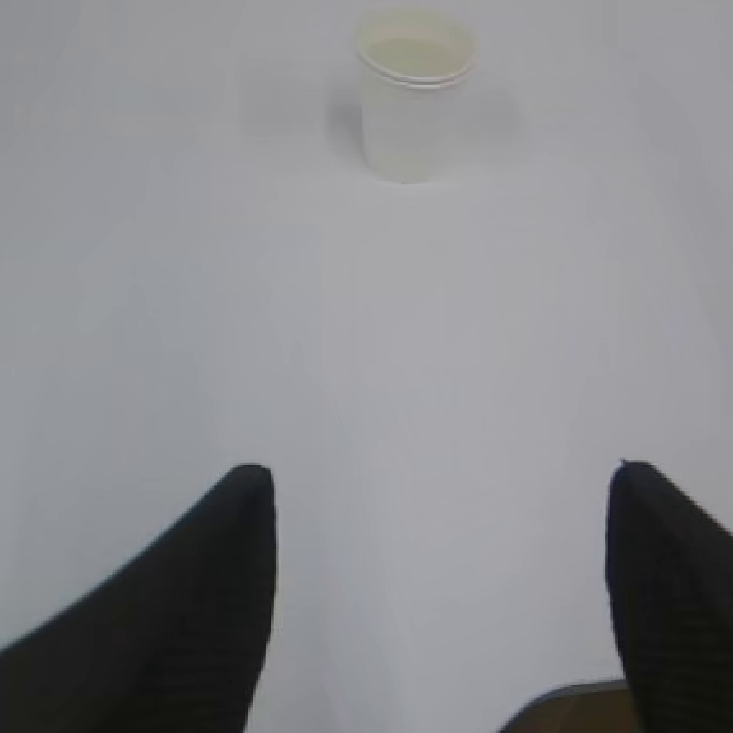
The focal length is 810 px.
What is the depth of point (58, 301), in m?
0.44
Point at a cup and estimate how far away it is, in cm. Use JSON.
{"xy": [414, 51], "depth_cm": 50.8}
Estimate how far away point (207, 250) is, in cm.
47.1
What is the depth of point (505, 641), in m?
0.35
